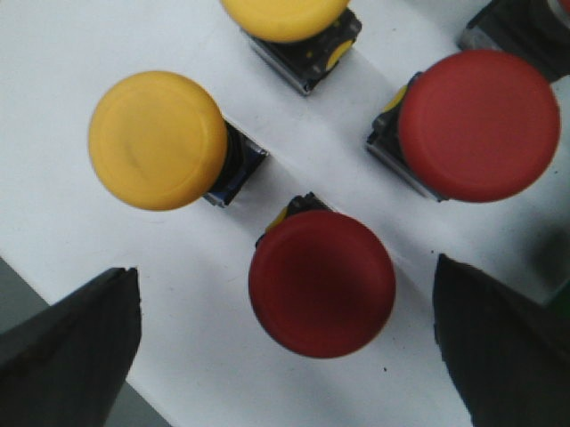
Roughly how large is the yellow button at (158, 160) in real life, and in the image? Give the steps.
Real size ≈ 3.7 cm
Edge pixels: (158, 71), (158, 209)
Size in the image = 209 - 71 = 138 px
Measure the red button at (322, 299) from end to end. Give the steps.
Real size ≈ 3.7 cm
Edge pixels: (322, 211), (322, 357)
Size in the image = 357 - 211 = 146 px
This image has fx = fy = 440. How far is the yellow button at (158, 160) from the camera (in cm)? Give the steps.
Distance from the camera = focal length × real size / size in the image = 440 × 3.7 / 138 = 11.8 cm
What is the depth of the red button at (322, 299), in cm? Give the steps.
Distance from the camera = focal length × real size / size in the image = 440 × 3.7 / 146 = 11.2 cm
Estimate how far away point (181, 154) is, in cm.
11.6
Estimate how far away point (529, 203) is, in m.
0.18
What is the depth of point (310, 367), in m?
0.19
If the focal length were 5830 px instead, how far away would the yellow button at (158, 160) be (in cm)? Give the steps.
Distance from the camera = focal length × real size / size in the image = 5830 × 3.7 / 138 = 156.3 cm
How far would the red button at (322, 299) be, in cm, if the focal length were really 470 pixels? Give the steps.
Distance from the camera = focal length × real size / size in the image = 470 × 3.7 / 146 = 11.9 cm
